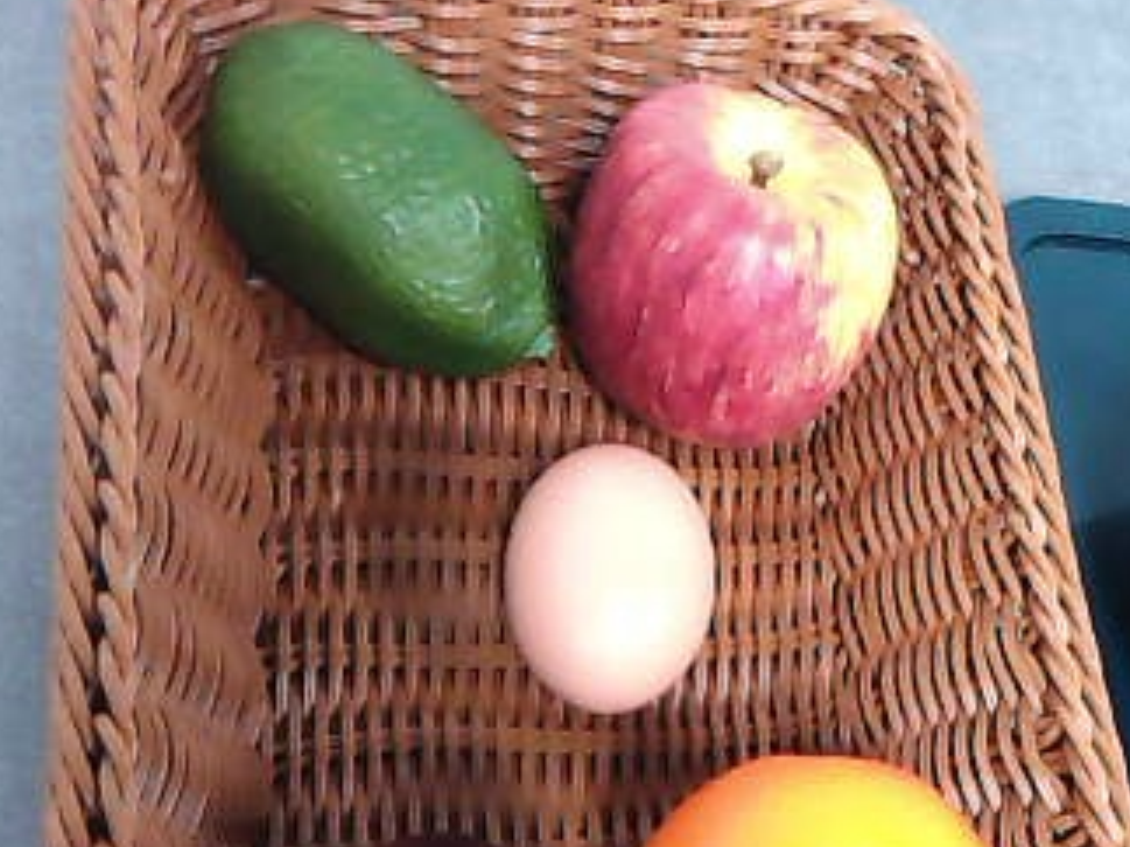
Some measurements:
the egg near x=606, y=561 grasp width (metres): 0.042
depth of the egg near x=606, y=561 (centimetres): 32.0
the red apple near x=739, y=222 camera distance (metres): 0.323
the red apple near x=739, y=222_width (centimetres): 6.7
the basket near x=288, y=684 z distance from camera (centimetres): 32.8
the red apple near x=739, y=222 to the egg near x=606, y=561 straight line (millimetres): 74
